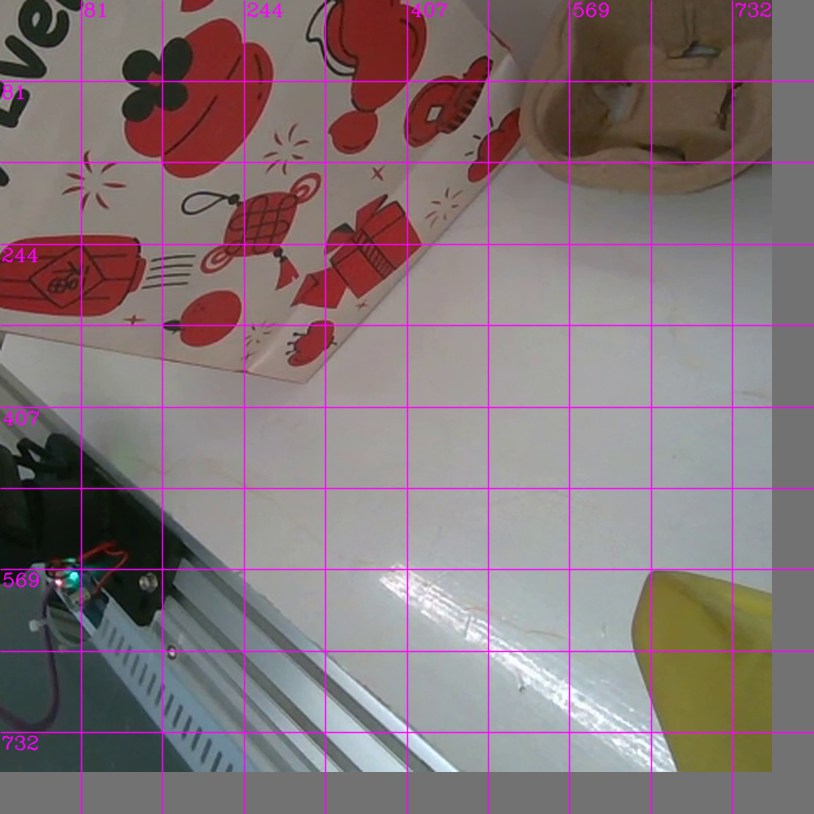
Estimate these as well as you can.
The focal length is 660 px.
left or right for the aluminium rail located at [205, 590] left
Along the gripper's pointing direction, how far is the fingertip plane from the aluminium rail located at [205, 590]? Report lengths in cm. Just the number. 26.4
